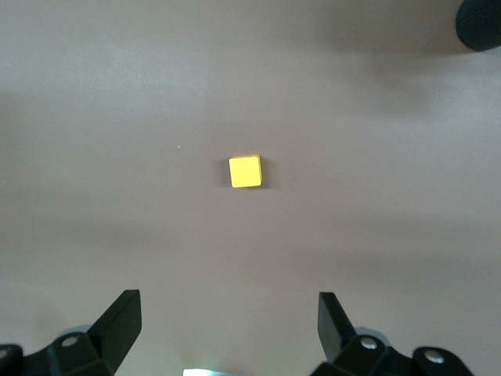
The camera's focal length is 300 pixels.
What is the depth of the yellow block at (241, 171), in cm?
51.3
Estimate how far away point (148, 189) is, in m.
0.587
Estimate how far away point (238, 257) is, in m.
0.598
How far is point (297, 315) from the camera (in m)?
0.612
